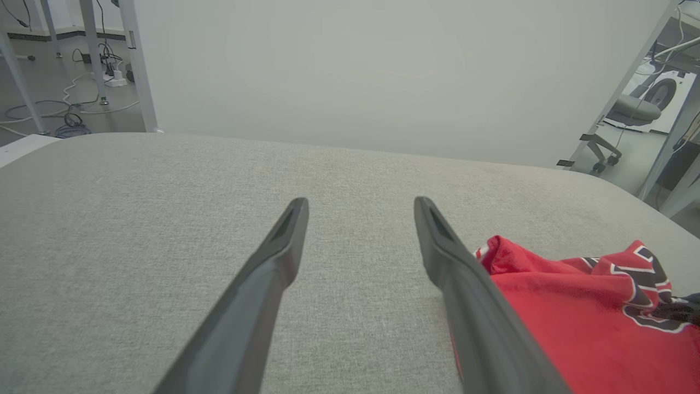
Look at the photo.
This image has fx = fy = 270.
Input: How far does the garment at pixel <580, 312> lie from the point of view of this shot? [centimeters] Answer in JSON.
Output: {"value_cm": 21.8}
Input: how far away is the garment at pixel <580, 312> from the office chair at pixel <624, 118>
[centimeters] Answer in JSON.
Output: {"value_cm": 193.7}
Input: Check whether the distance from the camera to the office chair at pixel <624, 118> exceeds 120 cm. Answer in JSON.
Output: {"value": true}
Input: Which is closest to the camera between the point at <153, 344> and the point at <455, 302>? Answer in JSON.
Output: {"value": "point at <455, 302>"}
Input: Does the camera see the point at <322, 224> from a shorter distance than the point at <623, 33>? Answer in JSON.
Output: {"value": true}
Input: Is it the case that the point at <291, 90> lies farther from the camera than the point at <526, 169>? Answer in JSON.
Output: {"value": true}
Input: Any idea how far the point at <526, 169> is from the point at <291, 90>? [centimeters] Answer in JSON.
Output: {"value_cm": 52.7}
